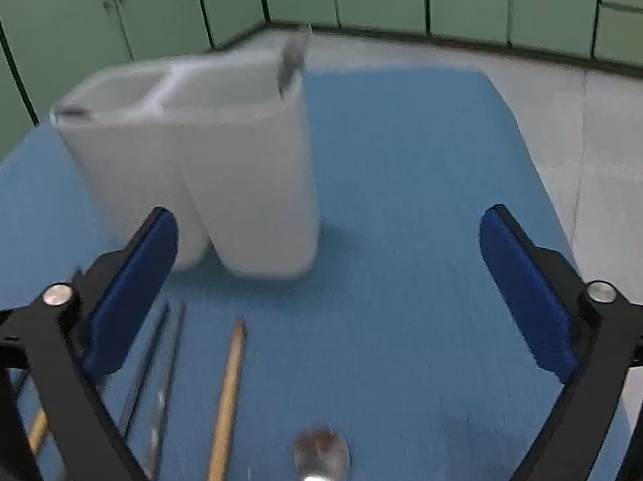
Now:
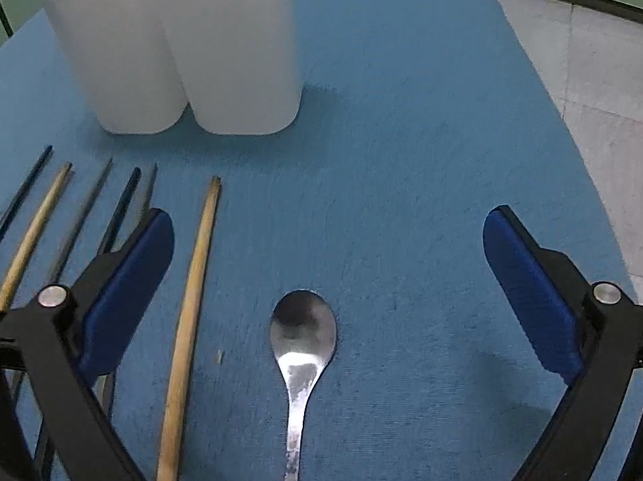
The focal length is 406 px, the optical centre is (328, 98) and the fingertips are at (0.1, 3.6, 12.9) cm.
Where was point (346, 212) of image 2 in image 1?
[360, 352]
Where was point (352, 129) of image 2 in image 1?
[367, 268]
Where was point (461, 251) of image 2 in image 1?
[463, 384]
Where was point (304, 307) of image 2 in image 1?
[322, 438]
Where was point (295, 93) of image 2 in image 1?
[314, 237]
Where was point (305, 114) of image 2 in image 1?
[323, 252]
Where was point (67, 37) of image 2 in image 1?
[92, 181]
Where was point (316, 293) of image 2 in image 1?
[333, 426]
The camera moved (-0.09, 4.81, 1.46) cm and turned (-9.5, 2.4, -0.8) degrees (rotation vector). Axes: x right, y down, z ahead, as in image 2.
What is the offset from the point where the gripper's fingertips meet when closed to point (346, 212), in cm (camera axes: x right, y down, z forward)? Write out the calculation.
In image 1: (360, 352)
Lens distortion: too large to triangulate
Depth by eye ~ 18.8 cm
Right of the camera ~ 0.9 cm
Down from the camera ~ 5.5 cm
Offset = (right, down, depth) - fingertips = (0.9, 5.5, 18.8) - (0.1, 3.6, 12.9) = (0.8, 1.9, 5.9) cm
Is that point where the fingertips would close? no
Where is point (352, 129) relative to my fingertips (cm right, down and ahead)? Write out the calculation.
In image 1: (367, 268)
Lens distortion: too large to triangulate
Depth by eye ~ 23.3 cm
Right of the camera = (x - centre x) * depth / focal length = (352 - 328) * 23.3 / 406 = 1.4 cm
Down from the camera = (y - centre y) * depth / focal length = (129 - 98) * 23.3 / 406 = 1.8 cm
Offset = (right, down, depth) - fingertips = (1.4, 1.8, 23.3) - (0.1, 3.6, 12.9) = (1.3, -1.8, 10.4) cm
Is that point where the fingertips would close? no
